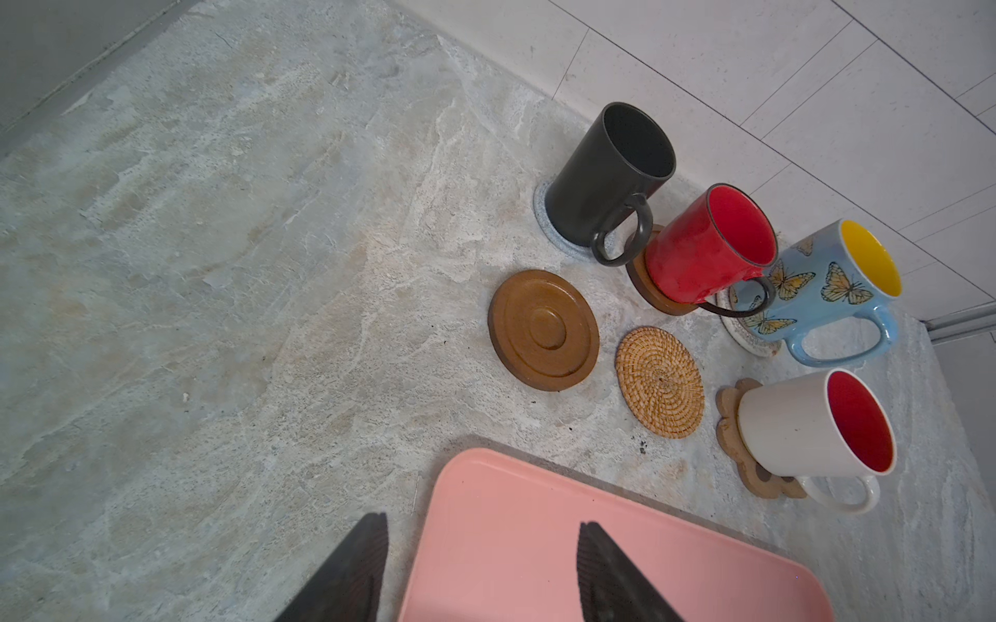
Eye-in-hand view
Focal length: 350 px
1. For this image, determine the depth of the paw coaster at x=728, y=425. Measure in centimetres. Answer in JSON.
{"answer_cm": 36.2}
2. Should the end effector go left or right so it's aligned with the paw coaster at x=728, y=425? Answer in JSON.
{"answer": "right"}
